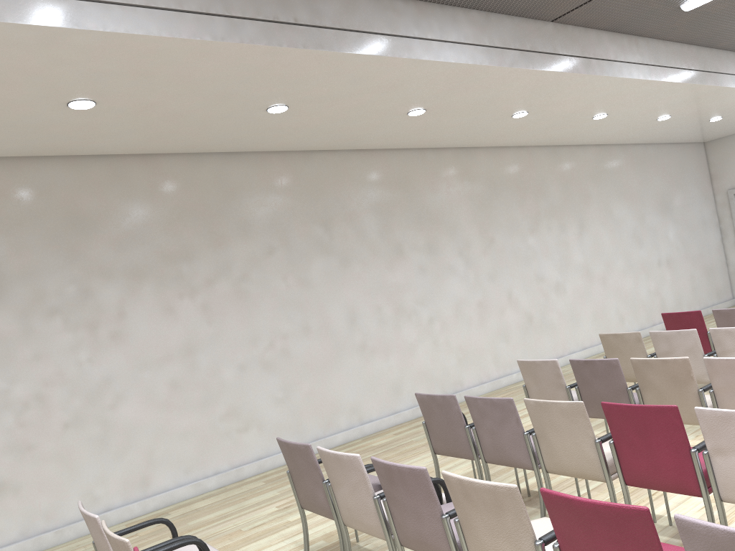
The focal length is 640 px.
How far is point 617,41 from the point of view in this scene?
689 centimetres

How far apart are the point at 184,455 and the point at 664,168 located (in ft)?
34.6

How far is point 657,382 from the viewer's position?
15.3ft

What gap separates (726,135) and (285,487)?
11.7 metres

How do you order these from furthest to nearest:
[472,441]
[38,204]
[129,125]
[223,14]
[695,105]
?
[695,105] > [38,204] > [129,125] > [472,441] > [223,14]

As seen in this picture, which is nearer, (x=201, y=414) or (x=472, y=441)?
(x=472, y=441)

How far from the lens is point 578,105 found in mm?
7812

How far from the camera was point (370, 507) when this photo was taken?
3.49 metres

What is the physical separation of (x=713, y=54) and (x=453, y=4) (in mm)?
4673

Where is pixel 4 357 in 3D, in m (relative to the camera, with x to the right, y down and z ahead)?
(-3.20, 0.72, 5.61)

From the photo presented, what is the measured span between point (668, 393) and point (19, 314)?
545cm

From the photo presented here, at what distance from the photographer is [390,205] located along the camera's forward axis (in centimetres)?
836

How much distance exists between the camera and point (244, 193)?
281 inches

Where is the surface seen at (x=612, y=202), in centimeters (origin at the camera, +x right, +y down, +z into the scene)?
(436, -131, 1131)

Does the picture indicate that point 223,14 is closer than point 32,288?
Yes

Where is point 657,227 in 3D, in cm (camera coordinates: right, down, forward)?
(552, -93, 1210)

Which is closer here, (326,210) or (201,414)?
(201,414)

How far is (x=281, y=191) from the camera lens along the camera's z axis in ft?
24.4

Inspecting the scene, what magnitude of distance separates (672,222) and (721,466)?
10.4 meters

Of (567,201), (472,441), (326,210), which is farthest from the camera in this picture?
(567,201)

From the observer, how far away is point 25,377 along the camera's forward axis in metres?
5.68

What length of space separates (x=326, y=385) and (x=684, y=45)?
19.6 feet

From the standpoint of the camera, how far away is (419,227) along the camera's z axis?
8.60 meters
